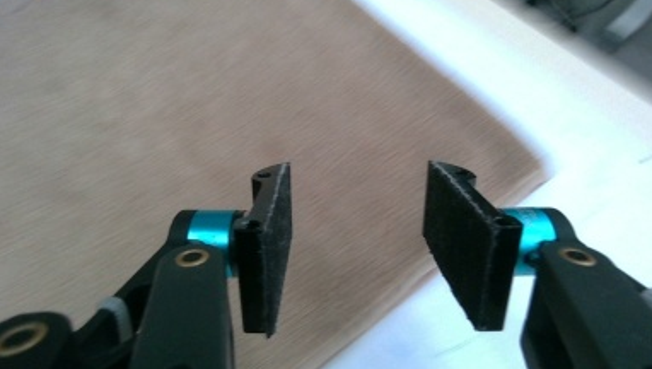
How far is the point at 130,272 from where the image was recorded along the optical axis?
0.613 feet

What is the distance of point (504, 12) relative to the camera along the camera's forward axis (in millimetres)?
305

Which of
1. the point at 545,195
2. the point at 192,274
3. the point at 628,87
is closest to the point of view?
the point at 192,274

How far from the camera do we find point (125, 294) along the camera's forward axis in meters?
0.067

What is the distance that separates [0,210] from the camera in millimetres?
200

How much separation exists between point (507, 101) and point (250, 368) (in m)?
0.227

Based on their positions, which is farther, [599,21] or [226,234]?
[599,21]

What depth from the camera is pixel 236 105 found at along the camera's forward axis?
243 mm

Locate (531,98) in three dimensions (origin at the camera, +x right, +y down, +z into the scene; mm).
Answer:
(141, -59, 254)

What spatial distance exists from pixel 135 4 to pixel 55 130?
0.129 m

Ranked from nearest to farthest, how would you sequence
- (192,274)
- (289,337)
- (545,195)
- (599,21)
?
(192,274) → (289,337) → (545,195) → (599,21)

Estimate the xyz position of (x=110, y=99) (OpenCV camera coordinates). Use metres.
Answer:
(-0.144, -0.056, 0.243)

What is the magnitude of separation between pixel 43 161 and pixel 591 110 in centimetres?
35.1

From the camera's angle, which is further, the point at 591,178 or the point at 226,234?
the point at 591,178

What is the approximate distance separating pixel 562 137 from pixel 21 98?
35.4cm

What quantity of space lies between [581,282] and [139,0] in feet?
1.128

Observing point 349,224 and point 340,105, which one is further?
point 340,105

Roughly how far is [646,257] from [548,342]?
188 millimetres

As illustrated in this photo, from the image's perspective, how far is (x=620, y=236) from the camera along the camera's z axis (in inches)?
8.17

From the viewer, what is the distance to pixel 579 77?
0.269m

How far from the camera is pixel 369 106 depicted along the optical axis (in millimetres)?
245

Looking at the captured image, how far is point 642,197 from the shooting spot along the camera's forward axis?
22.0 cm

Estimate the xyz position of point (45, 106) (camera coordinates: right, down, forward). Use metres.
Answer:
(-0.183, -0.051, 0.236)
